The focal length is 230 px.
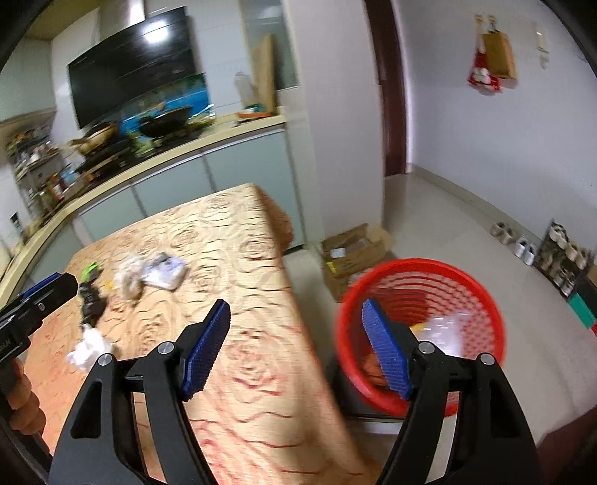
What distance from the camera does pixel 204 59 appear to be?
0.987m

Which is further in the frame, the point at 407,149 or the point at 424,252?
the point at 407,149

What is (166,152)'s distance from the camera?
2.659ft

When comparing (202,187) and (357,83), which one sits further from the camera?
(202,187)

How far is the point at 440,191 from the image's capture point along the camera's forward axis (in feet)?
5.518

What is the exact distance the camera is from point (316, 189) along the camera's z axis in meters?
0.899

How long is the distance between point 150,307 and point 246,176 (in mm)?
828

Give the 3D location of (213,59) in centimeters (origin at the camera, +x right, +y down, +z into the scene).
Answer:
(-51.6, -115.4, 101.3)

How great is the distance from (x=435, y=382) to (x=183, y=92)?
5.282ft

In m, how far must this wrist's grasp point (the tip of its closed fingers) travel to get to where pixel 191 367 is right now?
0.075

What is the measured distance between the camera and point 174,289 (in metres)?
0.302

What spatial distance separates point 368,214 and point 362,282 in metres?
0.829

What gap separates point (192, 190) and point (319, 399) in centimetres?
98.7

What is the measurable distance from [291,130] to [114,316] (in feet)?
2.948

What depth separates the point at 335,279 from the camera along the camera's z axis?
95.5 cm

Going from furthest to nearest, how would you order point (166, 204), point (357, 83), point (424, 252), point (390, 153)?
1. point (390, 153)
2. point (424, 252)
3. point (166, 204)
4. point (357, 83)

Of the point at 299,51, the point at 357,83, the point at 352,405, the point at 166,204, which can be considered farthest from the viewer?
the point at 166,204

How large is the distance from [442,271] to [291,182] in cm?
92.9

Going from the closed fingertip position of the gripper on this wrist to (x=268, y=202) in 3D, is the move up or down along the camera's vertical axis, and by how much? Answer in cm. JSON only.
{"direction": "up", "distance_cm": 15.3}

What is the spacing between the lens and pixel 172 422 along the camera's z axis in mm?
40

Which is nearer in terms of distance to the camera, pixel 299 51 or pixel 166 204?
pixel 299 51

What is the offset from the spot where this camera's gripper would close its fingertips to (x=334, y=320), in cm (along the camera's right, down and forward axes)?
(16.5, 29.6, 84.2)

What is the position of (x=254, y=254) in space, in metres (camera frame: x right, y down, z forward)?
(-0.063, 0.015, 0.334)

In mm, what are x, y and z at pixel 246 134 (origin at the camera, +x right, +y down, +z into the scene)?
(-218, -481, 899)

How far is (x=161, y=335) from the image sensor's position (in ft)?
0.779

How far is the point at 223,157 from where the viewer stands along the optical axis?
914 millimetres

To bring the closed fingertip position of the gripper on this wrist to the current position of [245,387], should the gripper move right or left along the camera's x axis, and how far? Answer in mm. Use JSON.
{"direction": "left", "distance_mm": 49}
